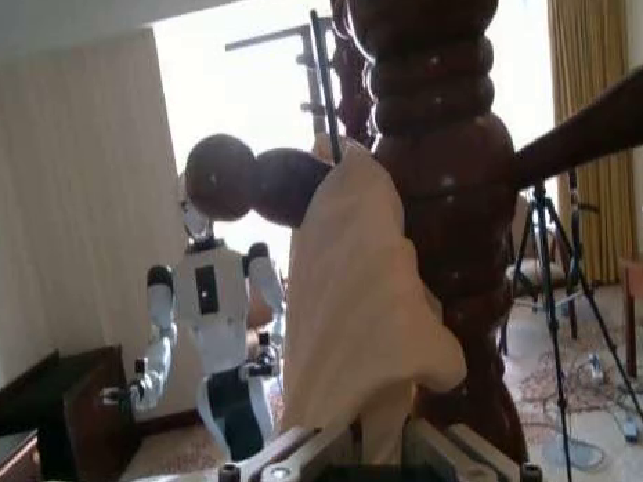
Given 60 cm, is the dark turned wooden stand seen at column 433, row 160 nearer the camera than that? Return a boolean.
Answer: True
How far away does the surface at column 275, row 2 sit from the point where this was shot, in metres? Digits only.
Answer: 3.367
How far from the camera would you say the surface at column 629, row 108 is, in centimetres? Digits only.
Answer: 22.7
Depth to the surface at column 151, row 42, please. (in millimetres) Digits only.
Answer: 3371
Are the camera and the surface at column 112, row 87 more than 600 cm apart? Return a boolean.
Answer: False
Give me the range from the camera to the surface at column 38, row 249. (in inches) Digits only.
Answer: 134.7
